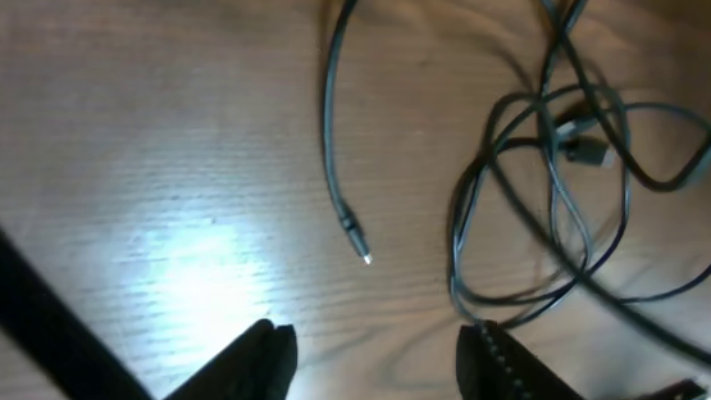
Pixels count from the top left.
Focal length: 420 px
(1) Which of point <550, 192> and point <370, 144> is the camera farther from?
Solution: point <550, 192>
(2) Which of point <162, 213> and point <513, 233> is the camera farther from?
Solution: point <513, 233>
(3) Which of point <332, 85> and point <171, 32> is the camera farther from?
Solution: point <332, 85>
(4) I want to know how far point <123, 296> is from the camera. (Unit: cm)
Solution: 20
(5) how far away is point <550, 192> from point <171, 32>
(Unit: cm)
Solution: 24
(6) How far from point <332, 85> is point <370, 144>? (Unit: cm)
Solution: 4
